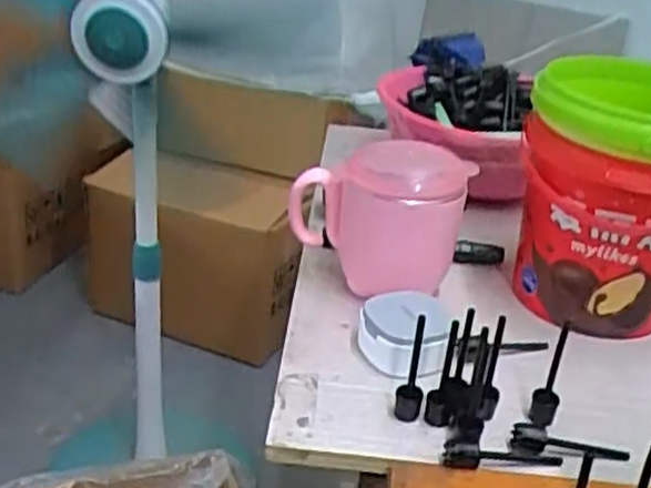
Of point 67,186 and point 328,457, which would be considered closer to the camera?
point 328,457

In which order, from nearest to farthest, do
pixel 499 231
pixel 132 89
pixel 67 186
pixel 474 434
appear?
pixel 474 434, pixel 499 231, pixel 132 89, pixel 67 186

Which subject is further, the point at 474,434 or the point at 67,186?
the point at 67,186

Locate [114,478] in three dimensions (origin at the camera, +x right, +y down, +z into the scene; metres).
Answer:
(-0.186, 0.208, 0.751)

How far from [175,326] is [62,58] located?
1.891 feet

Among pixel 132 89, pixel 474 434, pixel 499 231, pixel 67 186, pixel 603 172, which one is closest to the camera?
pixel 474 434

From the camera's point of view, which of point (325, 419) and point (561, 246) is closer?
point (325, 419)

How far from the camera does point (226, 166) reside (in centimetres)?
166.5

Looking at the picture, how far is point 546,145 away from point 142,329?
867 millimetres

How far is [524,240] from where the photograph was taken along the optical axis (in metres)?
0.548

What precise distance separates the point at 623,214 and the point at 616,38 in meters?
1.003

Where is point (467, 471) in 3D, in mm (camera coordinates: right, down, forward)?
(70, 113, 414)

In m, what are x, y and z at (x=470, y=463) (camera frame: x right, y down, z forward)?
(0.073, 0.109, 0.417)

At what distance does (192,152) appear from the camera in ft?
5.565

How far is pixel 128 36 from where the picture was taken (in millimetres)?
1028

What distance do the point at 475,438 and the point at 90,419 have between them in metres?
1.216

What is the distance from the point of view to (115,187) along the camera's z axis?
169.3 cm

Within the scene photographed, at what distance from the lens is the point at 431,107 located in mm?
699

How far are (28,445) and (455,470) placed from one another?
126.8 centimetres

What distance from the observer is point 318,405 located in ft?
1.526

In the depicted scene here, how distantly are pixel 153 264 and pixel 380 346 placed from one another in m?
0.736

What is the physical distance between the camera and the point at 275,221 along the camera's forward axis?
4.845ft

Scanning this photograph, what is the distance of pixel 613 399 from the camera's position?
0.486m
